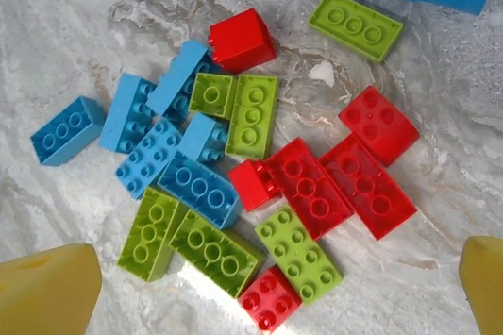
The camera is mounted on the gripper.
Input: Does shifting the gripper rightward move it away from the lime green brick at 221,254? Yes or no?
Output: yes
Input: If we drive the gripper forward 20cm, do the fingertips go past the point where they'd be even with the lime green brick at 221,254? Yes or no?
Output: yes
